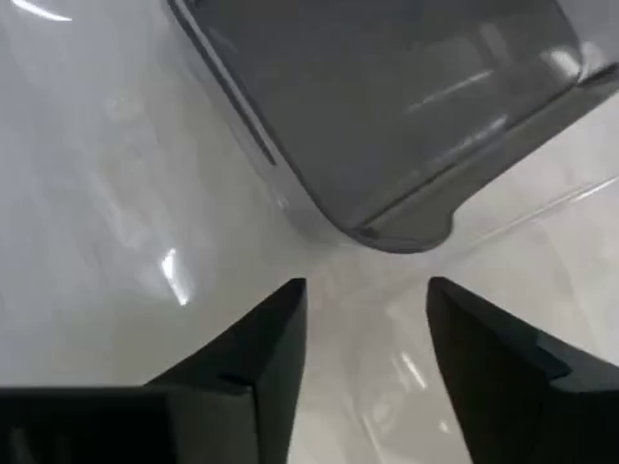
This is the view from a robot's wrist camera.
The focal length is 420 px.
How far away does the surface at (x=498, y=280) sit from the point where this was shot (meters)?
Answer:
~0.188 m
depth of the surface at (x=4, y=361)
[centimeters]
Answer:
~15.7 cm
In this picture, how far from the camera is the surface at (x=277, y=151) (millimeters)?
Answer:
~178 mm
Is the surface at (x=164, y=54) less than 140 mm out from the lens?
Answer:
no
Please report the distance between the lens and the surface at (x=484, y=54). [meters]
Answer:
~0.197 m
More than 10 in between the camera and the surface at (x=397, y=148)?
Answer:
no
